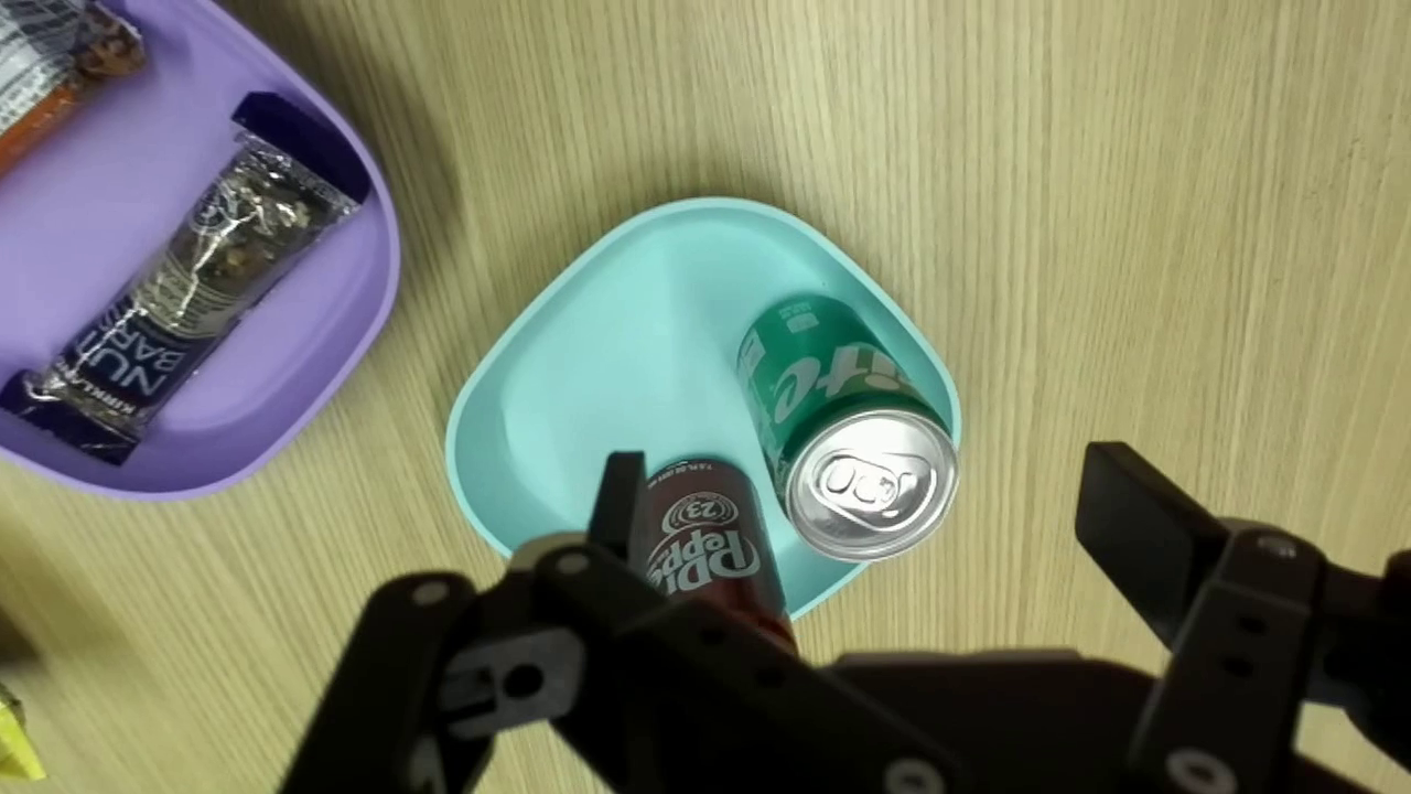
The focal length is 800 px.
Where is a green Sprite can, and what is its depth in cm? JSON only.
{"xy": [854, 437], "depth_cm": 23.7}
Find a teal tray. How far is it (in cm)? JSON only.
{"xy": [604, 376], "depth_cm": 33.5}
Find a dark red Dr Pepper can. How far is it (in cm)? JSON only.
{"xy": [702, 558], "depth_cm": 29.1}
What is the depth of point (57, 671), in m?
0.376
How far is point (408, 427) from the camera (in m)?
0.339
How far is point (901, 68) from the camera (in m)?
0.295
